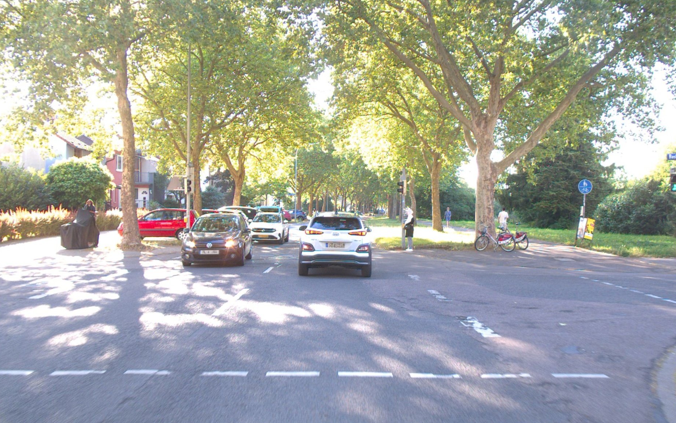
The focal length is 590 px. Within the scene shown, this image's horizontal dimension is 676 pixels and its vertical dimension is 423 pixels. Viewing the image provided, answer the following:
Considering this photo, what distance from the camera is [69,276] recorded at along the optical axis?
14336mm

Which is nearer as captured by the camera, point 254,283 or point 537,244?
point 254,283

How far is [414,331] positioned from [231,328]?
247 centimetres

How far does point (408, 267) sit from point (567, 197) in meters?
43.2

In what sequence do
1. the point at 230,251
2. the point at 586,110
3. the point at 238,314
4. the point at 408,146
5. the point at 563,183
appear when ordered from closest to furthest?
1. the point at 238,314
2. the point at 230,251
3. the point at 586,110
4. the point at 408,146
5. the point at 563,183

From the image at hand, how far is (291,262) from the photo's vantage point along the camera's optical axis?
1869cm

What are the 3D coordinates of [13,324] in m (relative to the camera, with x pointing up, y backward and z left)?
(-1.51, -8.32, 4.54)

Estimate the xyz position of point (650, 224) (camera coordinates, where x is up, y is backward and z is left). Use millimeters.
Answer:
(-881, -40754, -21763)

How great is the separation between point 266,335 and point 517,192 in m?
56.6

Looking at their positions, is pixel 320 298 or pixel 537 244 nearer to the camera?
pixel 320 298

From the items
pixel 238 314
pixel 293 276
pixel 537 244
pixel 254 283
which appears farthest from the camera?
pixel 537 244

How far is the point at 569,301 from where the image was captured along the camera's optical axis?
431 inches

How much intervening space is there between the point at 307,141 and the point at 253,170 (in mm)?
11675

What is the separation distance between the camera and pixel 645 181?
138 ft

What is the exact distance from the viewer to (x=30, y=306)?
982 cm

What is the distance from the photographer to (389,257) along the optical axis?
21422 mm

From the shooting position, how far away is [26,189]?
36071 mm

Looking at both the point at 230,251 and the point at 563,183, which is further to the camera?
the point at 563,183

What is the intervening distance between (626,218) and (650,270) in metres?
27.3

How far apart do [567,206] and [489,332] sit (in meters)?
50.5

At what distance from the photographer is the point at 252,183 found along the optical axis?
50.7m

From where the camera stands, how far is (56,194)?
38.9m

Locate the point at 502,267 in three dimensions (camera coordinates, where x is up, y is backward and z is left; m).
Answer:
(-1.64, -17.98, -5.03)
